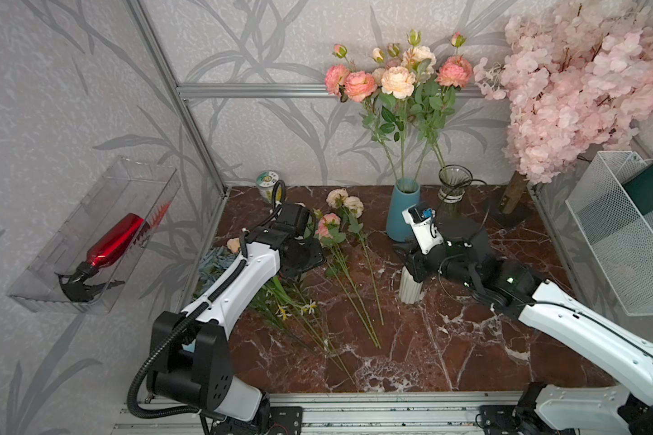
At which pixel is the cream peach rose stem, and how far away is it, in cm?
(433, 113), 85.7 cm
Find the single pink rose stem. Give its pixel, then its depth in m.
(455, 73), 0.788 m
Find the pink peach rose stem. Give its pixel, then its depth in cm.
(342, 80), 80.0 cm
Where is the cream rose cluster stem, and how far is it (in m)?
(402, 83), 0.716 m
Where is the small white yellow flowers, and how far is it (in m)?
(280, 313), 0.854 m
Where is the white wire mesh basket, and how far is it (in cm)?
(636, 227), 67.7 cm
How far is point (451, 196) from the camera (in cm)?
99.3
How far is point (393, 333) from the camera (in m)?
0.891
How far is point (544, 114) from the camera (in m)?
0.705
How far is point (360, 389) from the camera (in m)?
0.799
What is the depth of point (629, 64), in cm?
56.5
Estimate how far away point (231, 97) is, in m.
0.993
